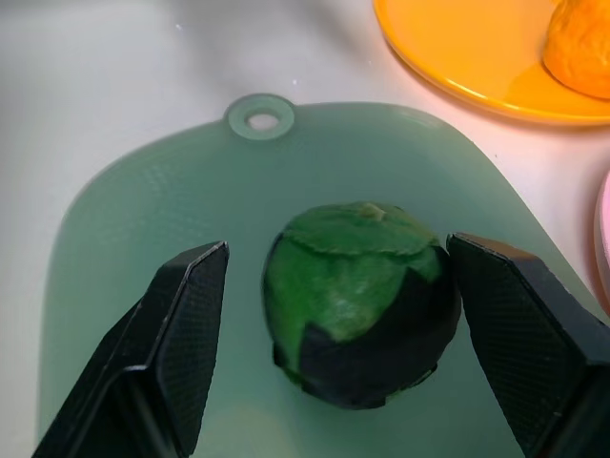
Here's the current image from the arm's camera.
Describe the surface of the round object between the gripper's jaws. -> mottled green, uneven, with dark shadowed patches
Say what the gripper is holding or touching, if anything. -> The gripper isn't clearly holding anything; its jaws are open around a green round object, with a gap on the left.
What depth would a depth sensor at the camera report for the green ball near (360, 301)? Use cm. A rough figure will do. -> 8
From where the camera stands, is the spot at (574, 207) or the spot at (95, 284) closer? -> spot at (95, 284)
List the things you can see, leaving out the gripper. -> green round object, green cutting board, orange plate, orange object, pink edge of something
